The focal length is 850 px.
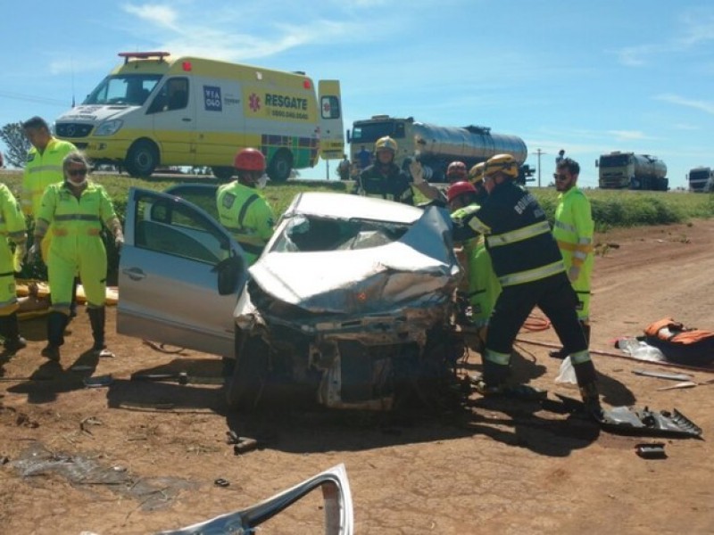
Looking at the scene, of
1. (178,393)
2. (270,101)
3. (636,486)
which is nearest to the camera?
(636,486)

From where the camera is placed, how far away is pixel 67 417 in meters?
6.31

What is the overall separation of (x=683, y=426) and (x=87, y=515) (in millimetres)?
4068

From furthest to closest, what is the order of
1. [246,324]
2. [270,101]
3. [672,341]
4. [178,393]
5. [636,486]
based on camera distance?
[270,101] > [672,341] > [178,393] > [246,324] > [636,486]

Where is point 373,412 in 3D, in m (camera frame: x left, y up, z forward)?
(-0.12, -1.05, 6.14)

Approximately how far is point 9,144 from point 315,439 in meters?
65.3

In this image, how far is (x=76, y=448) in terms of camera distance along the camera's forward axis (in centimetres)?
563

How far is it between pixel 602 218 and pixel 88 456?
20.2 metres

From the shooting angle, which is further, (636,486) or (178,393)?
(178,393)

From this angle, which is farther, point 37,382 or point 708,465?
point 37,382

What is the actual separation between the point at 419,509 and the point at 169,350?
479 centimetres

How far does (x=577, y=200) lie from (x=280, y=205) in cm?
853

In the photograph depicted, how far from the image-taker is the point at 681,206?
30906 millimetres

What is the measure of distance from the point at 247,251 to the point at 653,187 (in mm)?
52954

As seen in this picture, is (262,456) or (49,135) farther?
(49,135)

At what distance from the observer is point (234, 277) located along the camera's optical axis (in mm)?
7020

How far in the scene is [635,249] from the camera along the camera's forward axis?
787 inches

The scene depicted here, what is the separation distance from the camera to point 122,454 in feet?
18.1

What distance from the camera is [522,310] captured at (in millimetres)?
6719

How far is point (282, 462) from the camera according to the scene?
536cm

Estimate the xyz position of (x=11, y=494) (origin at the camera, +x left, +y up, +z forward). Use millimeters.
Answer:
(1936, -1272, 4758)

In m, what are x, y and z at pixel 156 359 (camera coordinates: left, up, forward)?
(1.99, -0.92, 8.42)

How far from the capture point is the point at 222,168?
22.5m
